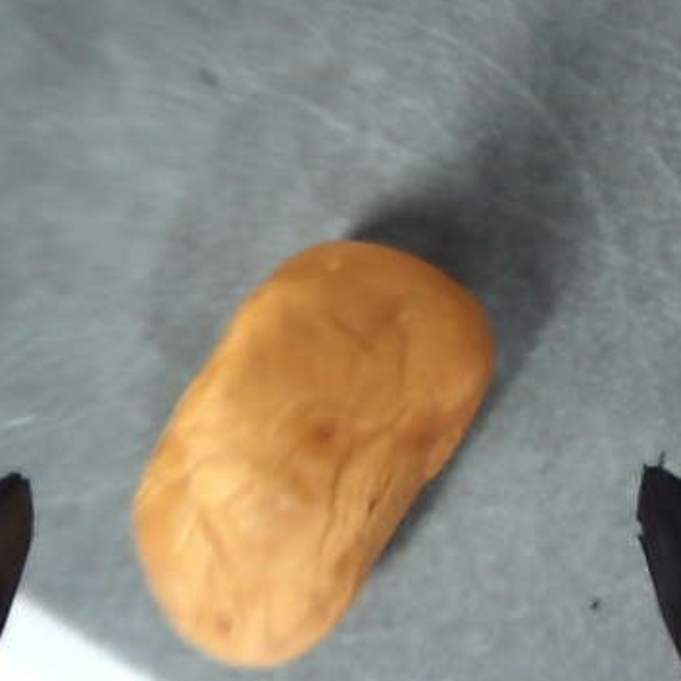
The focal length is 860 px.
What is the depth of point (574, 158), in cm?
18.2
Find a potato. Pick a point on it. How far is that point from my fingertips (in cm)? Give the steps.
Where the fingertips would meet: at (341, 499), depth ≈ 12.3 cm
Potato: at (316, 445), depth ≈ 15.2 cm
Ahead = object depth − fingertip depth = 15.2 − 12.3 = 2.9 cm
Right of the fingertips ≈ -0.4 cm
Down from the fingertips ≈ -0.3 cm
Total distance = √(ahead² + right² + down²) = √(2.9² + (-0.4)² + (-0.3)²) = 2.9 cm
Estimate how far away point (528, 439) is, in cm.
19.0
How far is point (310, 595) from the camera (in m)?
0.16
